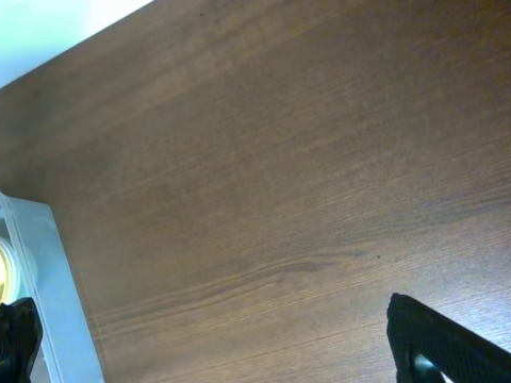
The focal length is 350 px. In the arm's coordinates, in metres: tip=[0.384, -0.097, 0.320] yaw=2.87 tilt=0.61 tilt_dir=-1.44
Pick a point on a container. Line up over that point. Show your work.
Container: at (13, 218)
Where the gripper would land: (277, 253)
Offset right in the picture ≈ -0.302 m
Offset up in the picture ≈ 0.037 m
Picture right, in the arm's axes = (cos(yaw), sin(yaw)) = (cos(2.87), sin(2.87)) = (-0.963, 0.268)
Picture up, in the arm's axes = (-sin(yaw), cos(yaw)) = (-0.268, -0.963)
Move = offset right × picture right + offset up × picture up = -0.302 × (-0.963, 0.268) + 0.037 × (-0.268, -0.963) = (0.281, -0.117) m
Goal = tip + move = (0.384, -0.097) + (0.281, -0.117) = (0.665, -0.214) m
Distance to move = √(0.281² + (-0.117)²) = 0.304 m
Lined up before the move (within 0.02 m)? 0.304 ≥ 0.02, so no
